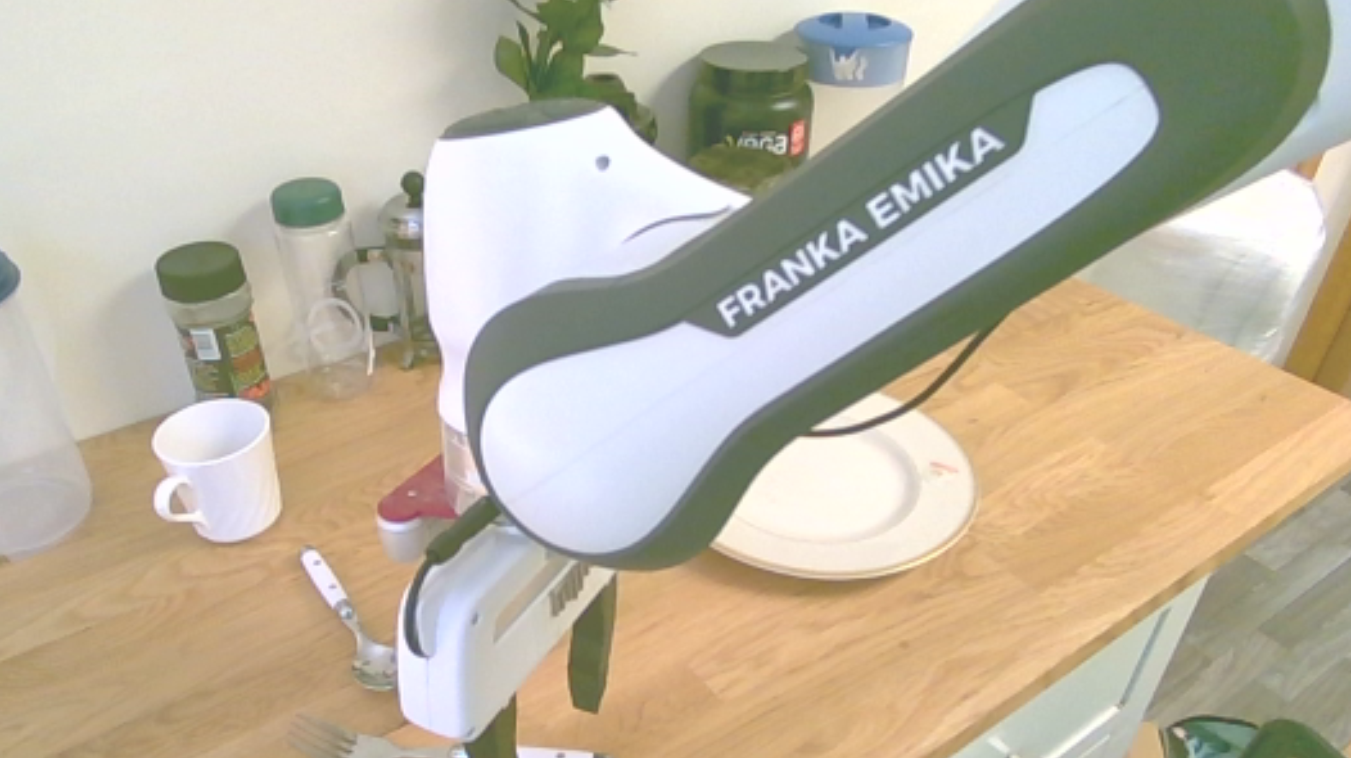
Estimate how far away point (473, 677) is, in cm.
42.8
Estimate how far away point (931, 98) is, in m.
0.239
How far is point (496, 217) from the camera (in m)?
0.379
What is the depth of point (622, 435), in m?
0.289
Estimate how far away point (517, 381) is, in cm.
30.1
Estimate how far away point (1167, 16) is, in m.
0.216
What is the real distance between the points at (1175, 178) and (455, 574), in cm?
29.6
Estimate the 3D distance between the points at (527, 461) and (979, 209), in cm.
14.3
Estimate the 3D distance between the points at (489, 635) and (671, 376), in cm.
19.4
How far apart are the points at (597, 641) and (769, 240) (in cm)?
34.9
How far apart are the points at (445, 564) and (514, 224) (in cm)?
13.9
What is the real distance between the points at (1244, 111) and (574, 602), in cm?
35.7
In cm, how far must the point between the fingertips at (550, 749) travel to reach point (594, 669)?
5.0
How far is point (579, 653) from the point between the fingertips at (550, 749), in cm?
5.5
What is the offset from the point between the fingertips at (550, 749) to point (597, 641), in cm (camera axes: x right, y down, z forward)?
2.6, -6.0, 0.2
